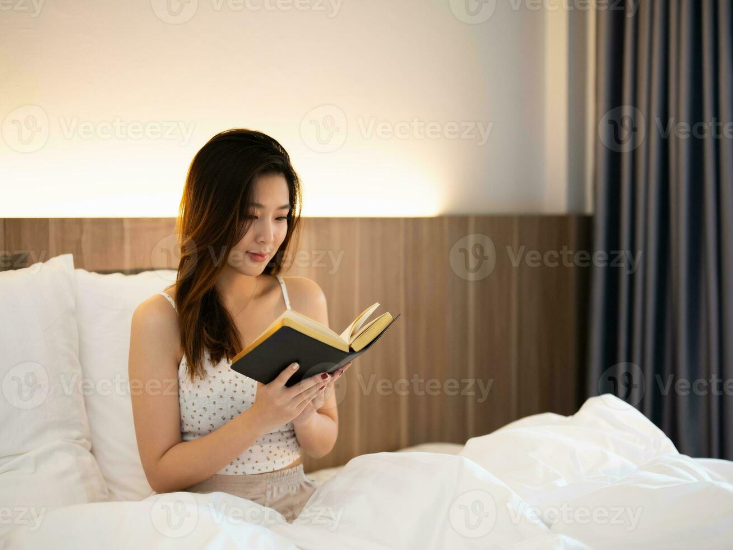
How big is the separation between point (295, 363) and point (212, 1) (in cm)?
144

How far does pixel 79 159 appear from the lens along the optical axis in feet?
6.34

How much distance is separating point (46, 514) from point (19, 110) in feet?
4.07

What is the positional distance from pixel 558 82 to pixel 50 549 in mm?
2532

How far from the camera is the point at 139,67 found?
6.56ft

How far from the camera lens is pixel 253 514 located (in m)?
1.25

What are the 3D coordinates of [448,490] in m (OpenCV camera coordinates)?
(0.15, 0.38, 1.16)

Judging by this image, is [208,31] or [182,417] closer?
[182,417]

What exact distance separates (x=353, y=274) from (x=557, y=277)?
91cm

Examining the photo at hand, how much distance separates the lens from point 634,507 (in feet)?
3.71

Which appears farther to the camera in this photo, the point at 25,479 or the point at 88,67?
the point at 88,67

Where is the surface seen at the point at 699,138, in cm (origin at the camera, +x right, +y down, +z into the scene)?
(119, -48, 232)

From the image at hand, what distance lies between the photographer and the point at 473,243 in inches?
96.4

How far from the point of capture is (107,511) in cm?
107

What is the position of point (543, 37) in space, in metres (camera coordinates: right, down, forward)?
(0.75, -1.01, 2.77)

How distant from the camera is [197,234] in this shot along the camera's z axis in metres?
1.41

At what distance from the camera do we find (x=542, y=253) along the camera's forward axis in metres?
2.59

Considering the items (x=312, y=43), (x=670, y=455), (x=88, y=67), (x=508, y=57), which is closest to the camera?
(x=670, y=455)

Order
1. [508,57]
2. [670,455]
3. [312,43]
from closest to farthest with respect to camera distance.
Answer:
[670,455] < [312,43] < [508,57]

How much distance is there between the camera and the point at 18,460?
1430 millimetres

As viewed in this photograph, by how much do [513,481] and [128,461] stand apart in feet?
3.11

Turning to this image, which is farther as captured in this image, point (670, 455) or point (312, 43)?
point (312, 43)

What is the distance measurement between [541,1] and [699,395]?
170cm
